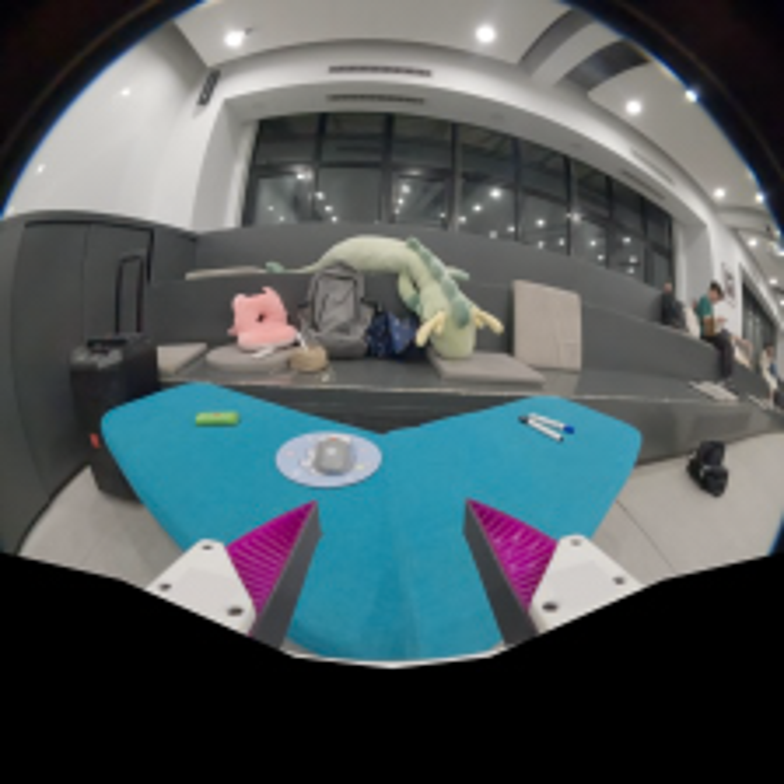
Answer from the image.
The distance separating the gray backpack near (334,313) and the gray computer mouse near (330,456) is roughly 96.0 cm.
